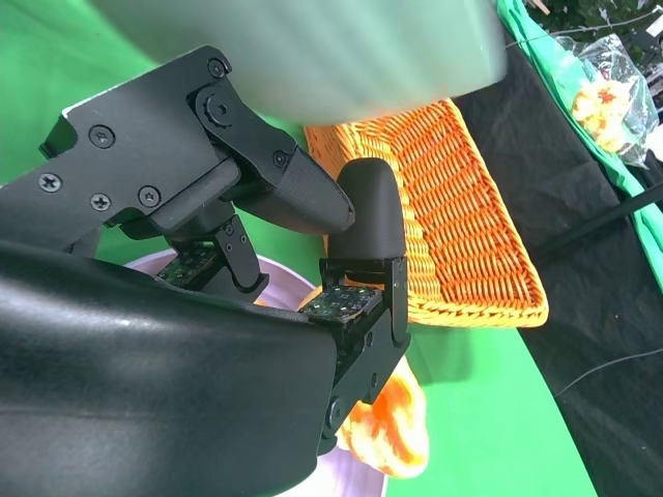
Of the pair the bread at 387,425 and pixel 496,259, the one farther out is pixel 496,259.
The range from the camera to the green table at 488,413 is 0.361 metres.
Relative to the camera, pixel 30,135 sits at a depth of 0.252 metres.
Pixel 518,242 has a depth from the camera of 0.373 metres.
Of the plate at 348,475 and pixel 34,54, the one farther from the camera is pixel 34,54.
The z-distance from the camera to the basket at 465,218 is 0.411 metres.
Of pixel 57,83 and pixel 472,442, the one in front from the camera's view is pixel 57,83.
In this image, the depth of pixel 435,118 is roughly 0.456 metres.
